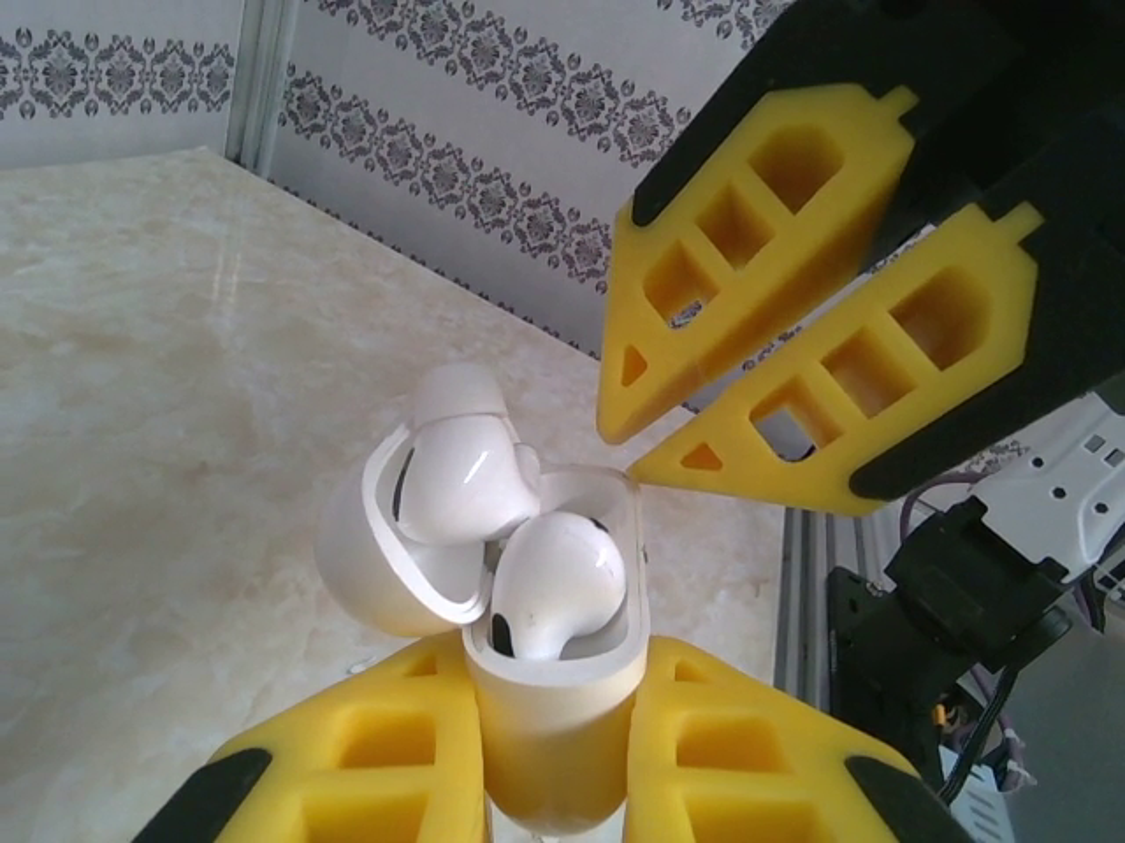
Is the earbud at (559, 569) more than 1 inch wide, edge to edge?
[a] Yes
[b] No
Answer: [b]
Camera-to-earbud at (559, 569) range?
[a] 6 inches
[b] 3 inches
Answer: [b]
